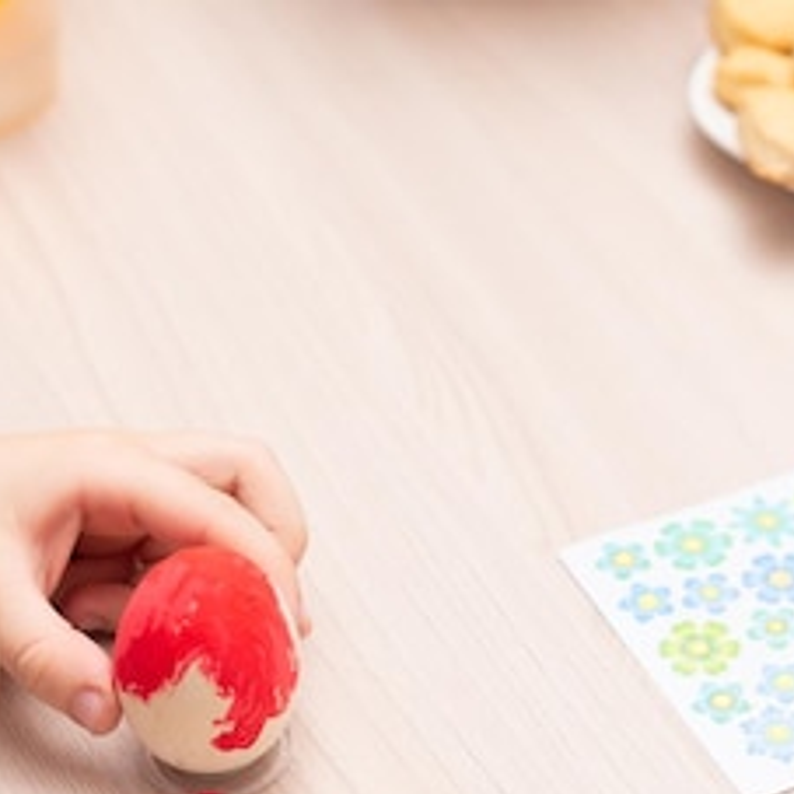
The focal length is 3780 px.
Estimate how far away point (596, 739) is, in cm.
95.0
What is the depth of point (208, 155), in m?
1.117
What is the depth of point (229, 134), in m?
1.125
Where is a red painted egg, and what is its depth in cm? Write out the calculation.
Pixel: (208, 662)
Edge pixels: (197, 547), (215, 774)
Apparent size = sqrt((215 - 197)^2 + (774 - 547)^2) = 228 px
Real size: about 5.5 cm
Distance from the camera = focal length * real size / apparent size = 3780 * 5.5 / 228 = 91.2 cm
